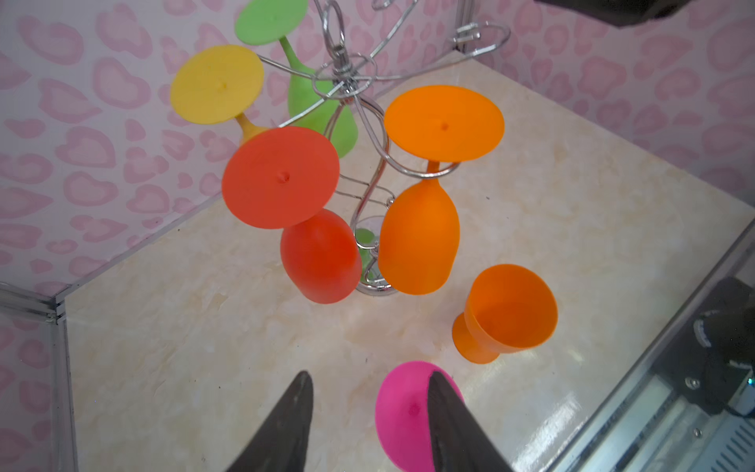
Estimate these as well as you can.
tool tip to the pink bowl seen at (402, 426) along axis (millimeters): 76
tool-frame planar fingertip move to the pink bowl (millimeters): right 33, then down 158
